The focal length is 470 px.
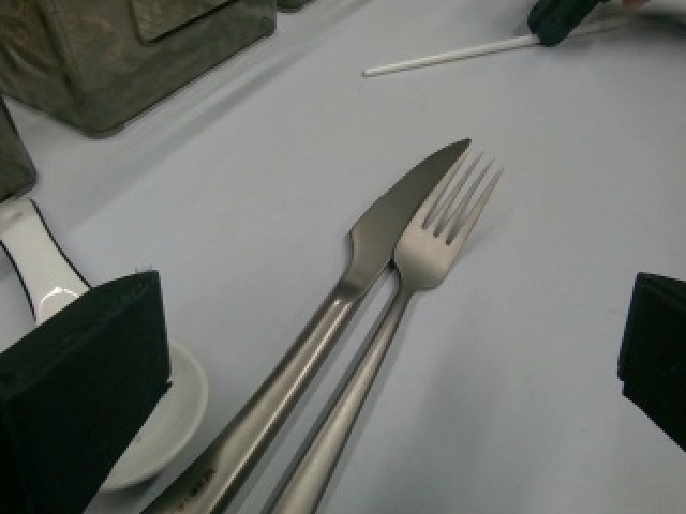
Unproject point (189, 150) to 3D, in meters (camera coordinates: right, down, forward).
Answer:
(-0.072, -0.050, 0.219)

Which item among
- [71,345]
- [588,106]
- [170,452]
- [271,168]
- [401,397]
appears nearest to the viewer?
[71,345]

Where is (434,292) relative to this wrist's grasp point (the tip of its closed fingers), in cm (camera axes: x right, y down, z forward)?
(2.4, 0.6, 6.6)

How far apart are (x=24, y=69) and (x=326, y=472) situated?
21.2cm

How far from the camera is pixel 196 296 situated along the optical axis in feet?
0.553

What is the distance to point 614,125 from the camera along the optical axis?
26.9cm

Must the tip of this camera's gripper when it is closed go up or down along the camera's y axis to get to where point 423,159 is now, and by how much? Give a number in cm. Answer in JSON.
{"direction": "up", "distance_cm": 5.6}

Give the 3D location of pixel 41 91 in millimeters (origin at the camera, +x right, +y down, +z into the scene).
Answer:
(-137, -75, 212)

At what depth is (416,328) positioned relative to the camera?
0.169 meters

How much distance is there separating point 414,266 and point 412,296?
1.2cm

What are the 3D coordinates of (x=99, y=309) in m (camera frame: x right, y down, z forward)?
(-0.038, 0.008, 0.074)

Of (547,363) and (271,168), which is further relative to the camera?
(271,168)

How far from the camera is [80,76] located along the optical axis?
0.196 m

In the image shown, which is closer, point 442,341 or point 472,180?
point 442,341

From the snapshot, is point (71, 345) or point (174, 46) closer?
point (71, 345)

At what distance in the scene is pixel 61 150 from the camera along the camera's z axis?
8.30 inches

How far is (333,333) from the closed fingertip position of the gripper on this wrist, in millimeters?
54

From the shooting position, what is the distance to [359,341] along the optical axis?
6.41 inches

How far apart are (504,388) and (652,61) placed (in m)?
0.305

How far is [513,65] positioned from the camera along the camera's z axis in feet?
1.000

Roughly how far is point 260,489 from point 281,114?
0.181 metres

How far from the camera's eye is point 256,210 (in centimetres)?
19.9

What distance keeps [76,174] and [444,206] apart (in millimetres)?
162

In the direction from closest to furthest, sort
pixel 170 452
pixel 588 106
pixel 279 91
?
pixel 170 452 < pixel 279 91 < pixel 588 106

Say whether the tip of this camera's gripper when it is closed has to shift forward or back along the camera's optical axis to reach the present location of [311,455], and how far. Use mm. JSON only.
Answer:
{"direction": "forward", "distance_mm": 22}

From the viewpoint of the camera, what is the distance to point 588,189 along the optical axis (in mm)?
229

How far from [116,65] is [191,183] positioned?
62 millimetres
